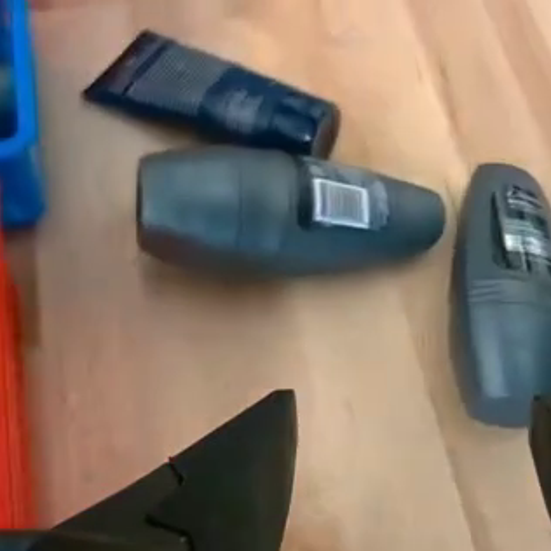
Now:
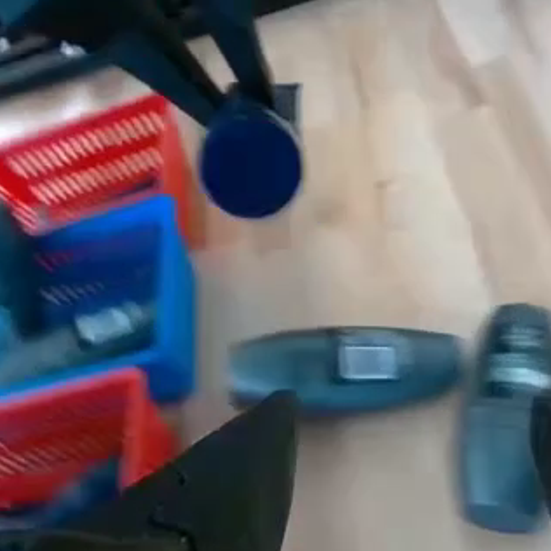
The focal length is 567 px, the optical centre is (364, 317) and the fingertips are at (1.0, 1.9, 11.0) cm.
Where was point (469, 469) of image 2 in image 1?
[478, 354]
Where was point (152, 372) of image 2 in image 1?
[3, 176]
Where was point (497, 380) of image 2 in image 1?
[513, 250]
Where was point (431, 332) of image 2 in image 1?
[402, 180]
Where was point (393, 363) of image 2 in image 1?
[367, 210]
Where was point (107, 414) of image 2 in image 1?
out of view
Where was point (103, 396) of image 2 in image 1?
out of view
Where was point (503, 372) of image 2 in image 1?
[516, 240]
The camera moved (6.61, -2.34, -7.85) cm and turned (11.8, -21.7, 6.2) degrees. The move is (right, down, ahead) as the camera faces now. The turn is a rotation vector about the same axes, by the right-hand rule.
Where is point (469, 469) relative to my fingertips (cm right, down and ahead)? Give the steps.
Match in image 1: (478, 354)
Lens distortion: small
With the camera's turn undone = (478, 354) rotated by (-11.8, 21.7, -6.2) degrees = (755, 464)
Disparity in x = 755 - 469 = 286 px
Pixels from centre = 755 - 364 = 391 px
Depth = (focal length · move right - pixels from centre · move ahead) / disparity = (567 · 6.61 - 391 · (-7.85)) / 286 = (3747.87 - (-3069.35)) / 286 = 6817.22 / 286 = 23.8 cm
Right of the camera = (x - centre x) · depth / focal length = (469 - 364) · 23.8 / 567 = 4.4 cm
Down from the camera = (y - centre y) · depth / focal length = (469 - 317) · 23.8 / 567 = 6.4 cm
Offset = (right, down, depth) - fingertips = (4.4, 6.4, 23.8) - (1.0, 1.9, 11.0) = (3.4, 4.5, 12.8) cm
Between the fingers? no
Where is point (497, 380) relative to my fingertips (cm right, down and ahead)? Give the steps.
Match in image 1: (513, 250)
Lens distortion: small
With the camera's turn undone = (513, 250) rotated by (-11.8, 21.7, -6.2) degrees = (777, 335)
Disparity in x = 777 - 497 = 280 px
Pixels from centre = 777 - 364 = 413 px
Depth = (focal length · move right - pixels from centre · move ahead) / disparity = (567 · 6.61 - 413 · (-7.85)) / 280 = (3747.87 - (-3242.05)) / 280 = 6989.92 / 280 = 25.0 cm
Right of the camera = (x - centre x) · depth / focal length = (497 - 364) · 25.0 / 567 = 5.9 cm
Down from the camera = (y - centre y) · depth / focal length = (380 - 317) · 25.0 / 567 = 2.8 cm
Offset = (right, down, depth) - fingertips = (5.9, 2.8, 25.0) - (1.0, 1.9, 11.0) = (4.9, 0.9, 14.0) cm
Between the fingers? no
